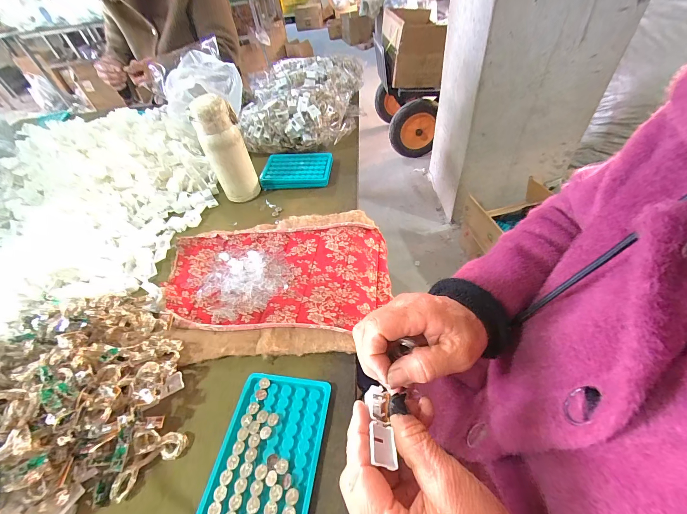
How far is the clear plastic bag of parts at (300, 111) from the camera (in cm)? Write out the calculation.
Edge pixels: (240, 113), (359, 112)
True span ≈ 29.4 cm
Apparent span = √((359 - 240)² + (113 - 112)²) = 119 px
Focal length ≈ 290 px
Distance from the camera = focal length · true span / apparent span = 290 · 29.4 / 119 = 71.6 cm
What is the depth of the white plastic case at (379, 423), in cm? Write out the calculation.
Edge pixels: (375, 385), (385, 468)
True span ≈ 6.1 cm
Apparent span = √((385 - 375)² + (468 - 385)²) = 84 px
Distance from the camera = focal length · true span / apparent span = 290 · 6.1 / 84 = 21.1 cm
